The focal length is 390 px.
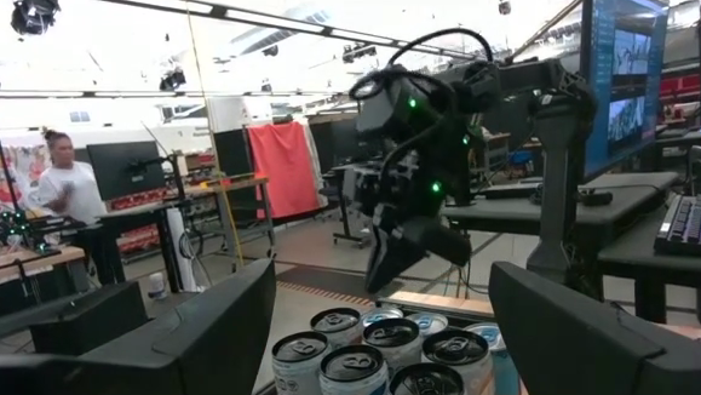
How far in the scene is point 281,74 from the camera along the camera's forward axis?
534.9 centimetres

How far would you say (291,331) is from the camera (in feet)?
8.920

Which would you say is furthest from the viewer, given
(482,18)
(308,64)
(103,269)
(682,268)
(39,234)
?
(308,64)

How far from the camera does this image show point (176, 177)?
331.6 cm

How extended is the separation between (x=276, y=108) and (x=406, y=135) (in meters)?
5.327

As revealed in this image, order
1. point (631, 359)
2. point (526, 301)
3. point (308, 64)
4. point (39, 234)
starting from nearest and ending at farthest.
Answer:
point (631, 359), point (526, 301), point (39, 234), point (308, 64)

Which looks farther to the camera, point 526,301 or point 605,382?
point 526,301

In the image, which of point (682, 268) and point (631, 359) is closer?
point (631, 359)

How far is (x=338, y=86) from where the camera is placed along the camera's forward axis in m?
5.583

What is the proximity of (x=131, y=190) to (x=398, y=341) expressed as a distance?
3268 millimetres

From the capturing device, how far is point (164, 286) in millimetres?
3569

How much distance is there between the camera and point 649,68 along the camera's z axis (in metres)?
1.113

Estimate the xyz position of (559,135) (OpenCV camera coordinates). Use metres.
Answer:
(0.309, -0.092, 0.580)

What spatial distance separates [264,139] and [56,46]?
7.838ft

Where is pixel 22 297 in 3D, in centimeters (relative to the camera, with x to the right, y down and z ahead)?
(-201.4, 61.3, 234.6)

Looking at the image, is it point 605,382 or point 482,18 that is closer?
point 605,382

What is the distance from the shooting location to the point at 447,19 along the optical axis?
15.976 ft

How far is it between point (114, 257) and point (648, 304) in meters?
3.398

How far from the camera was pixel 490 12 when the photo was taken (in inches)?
191.92

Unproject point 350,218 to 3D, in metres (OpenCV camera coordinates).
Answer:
(-0.003, 0.286, 5.252)

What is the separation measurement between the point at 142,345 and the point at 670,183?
4.594 ft

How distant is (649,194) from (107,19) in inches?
202.00

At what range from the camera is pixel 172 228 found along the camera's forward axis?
133.96 inches
